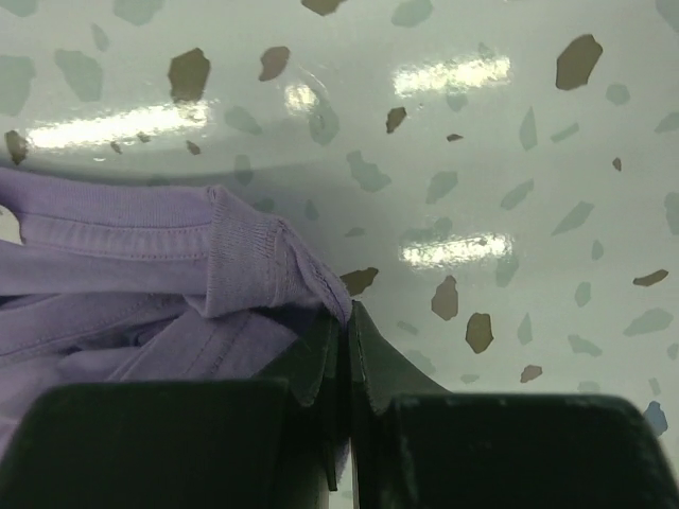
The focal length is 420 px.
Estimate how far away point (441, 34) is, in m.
0.14
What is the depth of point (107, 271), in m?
0.16
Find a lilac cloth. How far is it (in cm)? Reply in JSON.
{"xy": [140, 283], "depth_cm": 15.9}
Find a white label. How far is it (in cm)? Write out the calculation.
Position in the image: (11, 228)
Endpoints: (11, 212), (11, 242)
Size in the image = 242 − 212 = 30 px
Actual size ≈ 1.1 cm
Distance = focal length × actual size ÷ size in the image = 420 × 1.1 ÷ 30 = 15.4 cm
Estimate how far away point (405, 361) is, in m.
0.09
